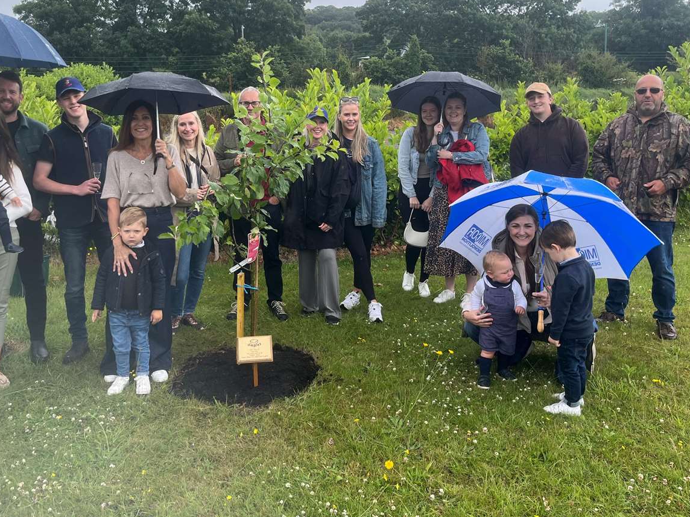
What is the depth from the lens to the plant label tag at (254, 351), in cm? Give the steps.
Edges: (236, 349), (272, 349)
True size across the line of sight ≈ 25.7 cm
Apparent size = 272 - 236 = 36 px
Focal length ≈ 540 px
Depth = focal length · true size / apparent size = 540 · 25.7 / 36 = 385.5 cm
